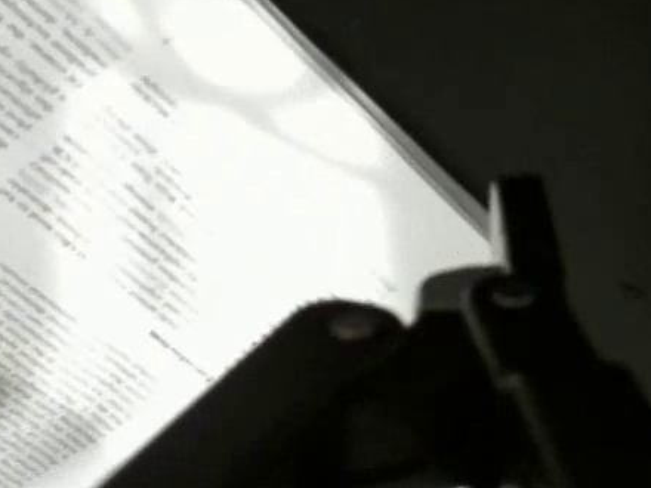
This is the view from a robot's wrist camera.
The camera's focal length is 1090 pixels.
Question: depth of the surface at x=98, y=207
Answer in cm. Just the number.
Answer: 27.9

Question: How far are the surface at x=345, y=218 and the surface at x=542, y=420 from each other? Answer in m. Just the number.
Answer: 0.178

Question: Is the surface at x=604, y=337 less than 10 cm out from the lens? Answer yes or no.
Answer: no

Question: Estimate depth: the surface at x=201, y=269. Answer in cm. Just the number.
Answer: 28.9

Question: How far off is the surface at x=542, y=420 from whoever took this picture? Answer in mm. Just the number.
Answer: 96

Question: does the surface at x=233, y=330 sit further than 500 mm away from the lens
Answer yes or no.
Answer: no

